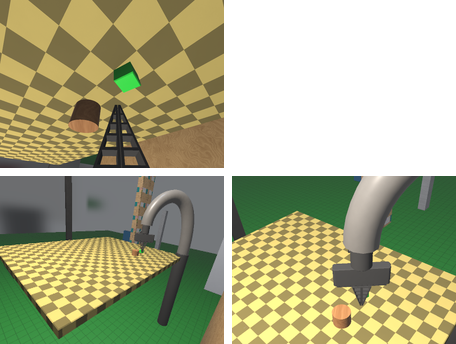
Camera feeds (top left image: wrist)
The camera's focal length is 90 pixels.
How far into the scene is the cube at (126, 77), counting from the camera? Roughly is fine. Use a full sentence.
=> The distance between the camera and the cube at (126, 77) comes out to 4 inches.
Depth of the spot at (31, 83) from the viewer? Roughly is fine. Use a full sentence.
=> Relative to the camera, the spot at (31, 83) sits at a depth of 5 inches.
Tell me which of the spot at (49, 122) and the cylinder at (85, 116) is more distant from the lens. Use a full sentence.
=> Comparing how far the spot at (49, 122) and the cylinder at (85, 116) are from the camera, the farther is the spot at (49, 122).
